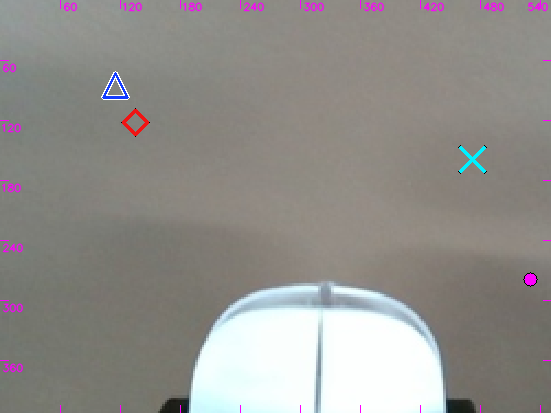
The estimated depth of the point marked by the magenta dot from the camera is 225 mm.
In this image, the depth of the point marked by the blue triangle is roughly 234 mm.
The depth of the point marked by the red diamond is 235 mm.
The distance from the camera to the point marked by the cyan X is 221 mm.
